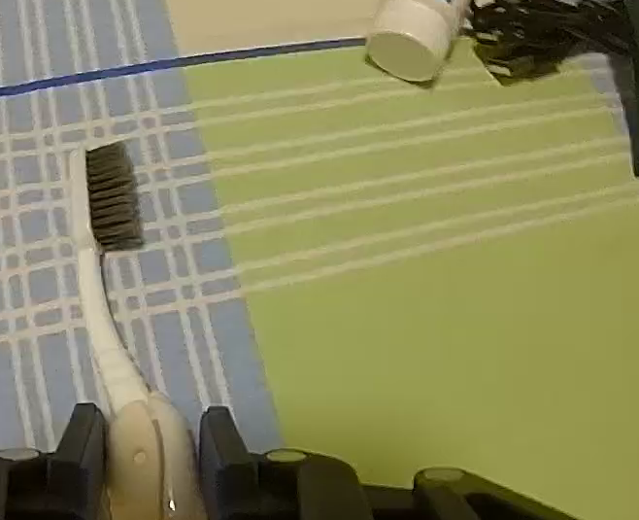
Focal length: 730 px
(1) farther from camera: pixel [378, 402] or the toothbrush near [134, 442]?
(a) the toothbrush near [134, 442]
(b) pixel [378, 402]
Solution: (b)
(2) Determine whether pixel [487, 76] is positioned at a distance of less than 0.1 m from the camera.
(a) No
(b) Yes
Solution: (a)
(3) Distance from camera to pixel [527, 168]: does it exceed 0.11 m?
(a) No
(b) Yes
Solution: (b)
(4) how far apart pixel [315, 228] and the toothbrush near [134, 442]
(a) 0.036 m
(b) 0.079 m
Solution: (b)
